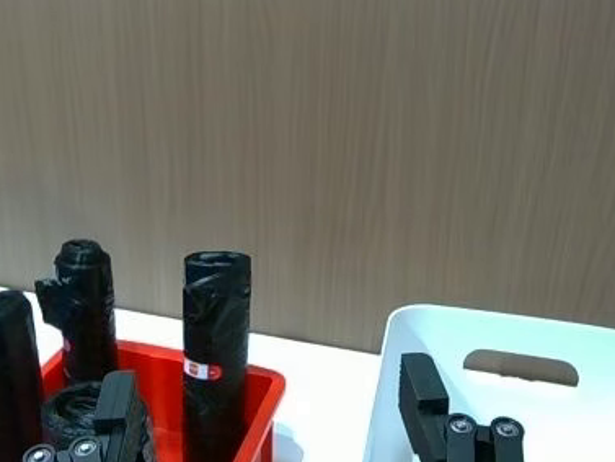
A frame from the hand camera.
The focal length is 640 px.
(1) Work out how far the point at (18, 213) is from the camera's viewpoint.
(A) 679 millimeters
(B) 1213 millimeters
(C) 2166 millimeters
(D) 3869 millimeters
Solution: A
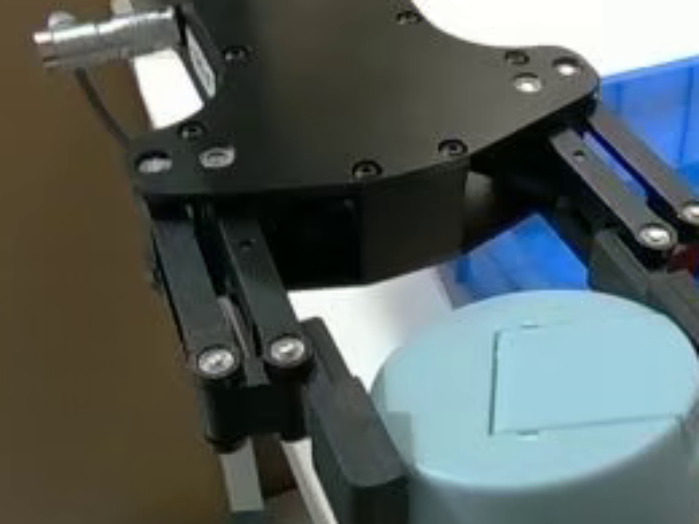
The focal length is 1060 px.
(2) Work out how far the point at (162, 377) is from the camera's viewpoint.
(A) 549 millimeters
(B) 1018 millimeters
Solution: B
